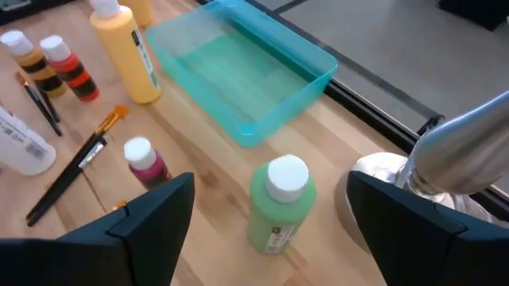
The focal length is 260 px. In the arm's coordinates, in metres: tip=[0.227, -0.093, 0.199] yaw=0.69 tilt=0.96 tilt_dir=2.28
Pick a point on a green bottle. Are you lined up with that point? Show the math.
Green bottle: at (283, 189)
Where the gripper would land, going straight down: (267, 265)
Offset right in the image ~ 0.008 m
Offset up in the image ~ 0.021 m
Image right, in the arm's axes = (cos(yaw), sin(yaw)) = (cos(0.69), sin(0.69)) = (0.771, 0.637)
Image up, in the arm's axes = (-sin(yaw), cos(yaw)) = (-0.637, 0.771)
Move = offset right * image right + offset up * image up = 0.008 * (0.771, 0.637) + 0.021 * (-0.637, 0.771) = (-0.007, 0.021) m
New position = tip + move = (0.227, -0.093) + (-0.007, 0.021) = (0.220, -0.072) m
Distance to move = sqrt((-0.007)**2 + 0.021**2) = 0.022 m
Lined up (within 0.02 m)? 0.022 >= 0.02, so no
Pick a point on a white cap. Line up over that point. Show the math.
White cap: at (287, 171)
Where the gripper would land, going straight down: (267, 265)
Offset right in the image ~ 0.012 m
Offset up in the image ~ 0.033 m
Image right, in the arm's axes = (cos(yaw), sin(yaw)) = (cos(0.69), sin(0.69)) = (0.771, 0.637)
Image up, in the arm's axes = (-sin(yaw), cos(yaw)) = (-0.637, 0.771)
Move = offset right * image right + offset up * image up = 0.012 * (0.771, 0.637) + 0.033 * (-0.637, 0.771) = (-0.012, 0.033) m
New position = tip + move = (0.227, -0.093) + (-0.012, 0.033) = (0.215, -0.060) m
Distance to move = sqrt((-0.012)**2 + 0.033**2) = 0.035 m
Lined up to begin with (within 0.02 m)? 0.035 >= 0.02, so no
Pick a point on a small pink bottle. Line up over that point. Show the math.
Small pink bottle: at (147, 166)
Where the gripper would land, going straight down: (267, 265)
Offset right in the image ~ -0.118 m
Offset up in the image ~ 0.077 m
Image right, in the arm's axes = (cos(yaw), sin(yaw)) = (cos(0.69), sin(0.69)) = (0.771, 0.637)
Image up, in the arm's axes = (-sin(yaw), cos(yaw)) = (-0.637, 0.771)
Move = offset right * image right + offset up * image up = -0.118 * (0.771, 0.637) + 0.077 * (-0.637, 0.771) = (-0.140, -0.016) m
New position = tip + move = (0.227, -0.093) + (-0.140, -0.016) = (0.087, -0.109) m
Distance to move = sqrt((-0.140)**2 + (-0.016)**2) = 0.141 m
Lined up to begin with (within 0.02 m)? 0.141 >= 0.02, so no
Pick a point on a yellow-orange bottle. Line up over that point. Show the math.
Yellow-orange bottle: at (112, 19)
Where the gripper would land, going straight down: (267, 265)
Offset right in the image ~ -0.174 m
Offset up in the image ~ 0.238 m
Image right, in the arm's axes = (cos(yaw), sin(yaw)) = (cos(0.69), sin(0.69)) = (0.771, 0.637)
Image up, in the arm's axes = (-sin(yaw), cos(yaw)) = (-0.637, 0.771)
Move = offset right * image right + offset up * image up = -0.174 * (0.771, 0.637) + 0.238 * (-0.637, 0.771) = (-0.286, 0.073) m
New position = tip + move = (0.227, -0.093) + (-0.286, 0.073) = (-0.059, -0.020) m
Distance to move = sqrt((-0.286)**2 + 0.073**2) = 0.295 m
Lined up to begin with (within 0.02 m)? 0.295 >= 0.02, so no
